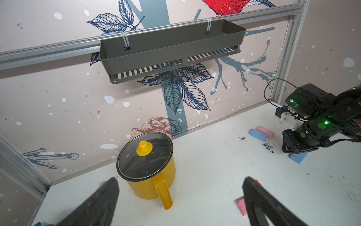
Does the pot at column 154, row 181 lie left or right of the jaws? Left
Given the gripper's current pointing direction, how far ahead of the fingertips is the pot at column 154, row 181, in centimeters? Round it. 15 cm
